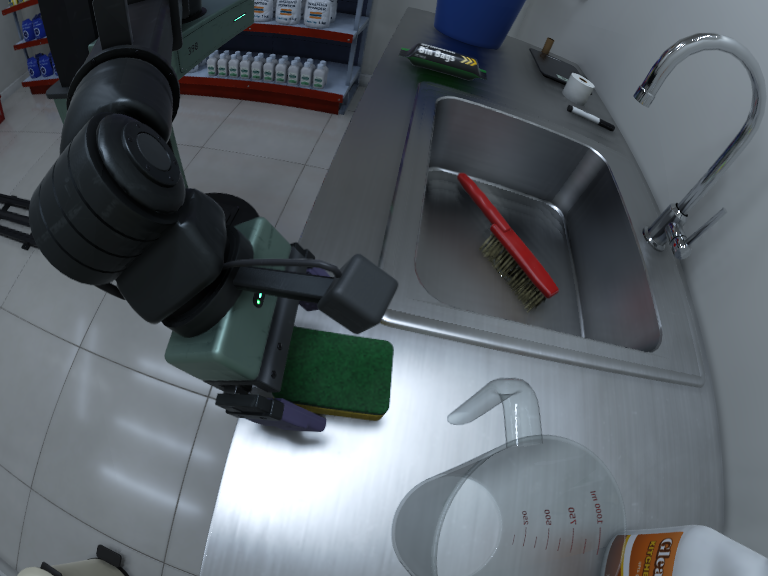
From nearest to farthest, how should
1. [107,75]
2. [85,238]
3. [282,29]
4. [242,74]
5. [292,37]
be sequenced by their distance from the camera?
[85,238] → [107,75] → [282,29] → [242,74] → [292,37]

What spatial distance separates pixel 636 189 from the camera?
60.4 cm

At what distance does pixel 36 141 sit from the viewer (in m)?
1.597

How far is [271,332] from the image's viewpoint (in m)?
0.207

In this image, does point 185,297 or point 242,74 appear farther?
point 242,74

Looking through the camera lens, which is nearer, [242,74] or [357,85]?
[242,74]

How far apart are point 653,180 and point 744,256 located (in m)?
0.311

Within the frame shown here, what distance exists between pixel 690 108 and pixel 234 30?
99.5cm

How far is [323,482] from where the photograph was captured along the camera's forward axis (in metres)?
0.269

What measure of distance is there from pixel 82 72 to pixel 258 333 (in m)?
0.205

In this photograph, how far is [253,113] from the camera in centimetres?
195.7

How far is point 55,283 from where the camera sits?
46.36 inches

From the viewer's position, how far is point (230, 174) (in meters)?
1.658

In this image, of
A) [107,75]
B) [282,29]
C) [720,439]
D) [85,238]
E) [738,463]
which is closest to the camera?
[85,238]

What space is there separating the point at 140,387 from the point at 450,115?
1.270 meters

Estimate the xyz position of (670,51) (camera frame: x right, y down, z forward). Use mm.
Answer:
(333, -275, 274)

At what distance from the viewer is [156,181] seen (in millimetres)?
131

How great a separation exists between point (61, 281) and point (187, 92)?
1503 millimetres

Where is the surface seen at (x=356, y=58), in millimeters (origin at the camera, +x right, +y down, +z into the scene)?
(-180, -1500, 2093)

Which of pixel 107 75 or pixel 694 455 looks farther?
pixel 694 455

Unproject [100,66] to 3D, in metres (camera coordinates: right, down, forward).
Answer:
(-0.169, -0.132, 0.146)

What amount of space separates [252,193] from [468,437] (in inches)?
62.38

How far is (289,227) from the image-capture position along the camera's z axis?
5.069 feet
